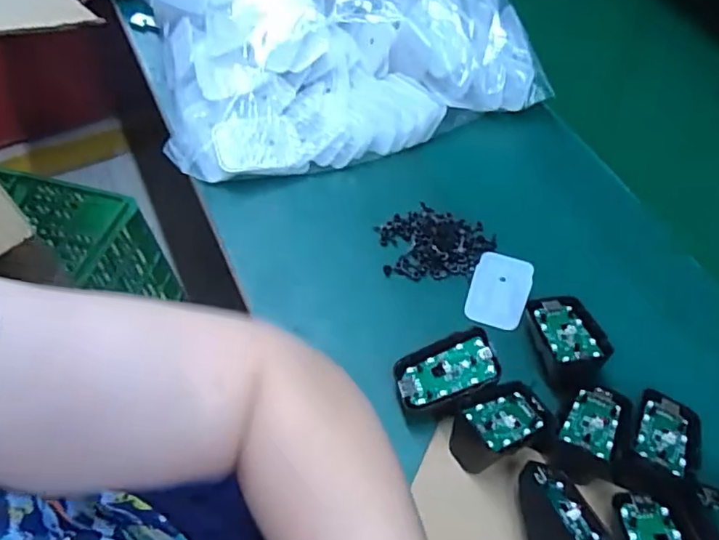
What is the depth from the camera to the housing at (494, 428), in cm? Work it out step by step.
Edges: (449, 450), (544, 406)
Physical size across the view ~ 6.9 cm
Apparent size = sqrt((544 - 449)**2 + (450 - 406)**2) = 105 px
Focal length ~ 580 px
Depth = focal length * physical size / apparent size = 580 * 6.9 / 105 = 38.1 cm
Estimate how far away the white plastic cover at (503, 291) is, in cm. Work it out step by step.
Edges: (508, 256), (488, 327)
Physical size across the view ~ 6.0 cm
Apparent size = sqrt((508 - 488)**2 + (327 - 256)**2) = 74 px
Depth = focal length * physical size / apparent size = 580 * 6.0 / 74 = 47.0 cm
